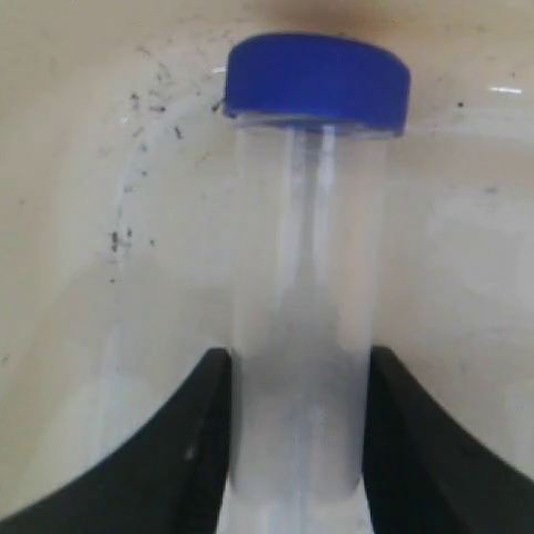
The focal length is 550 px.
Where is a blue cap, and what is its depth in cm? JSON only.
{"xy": [315, 81], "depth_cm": 8.1}
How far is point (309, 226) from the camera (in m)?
0.096
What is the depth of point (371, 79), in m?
0.084
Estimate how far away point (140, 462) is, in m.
0.074
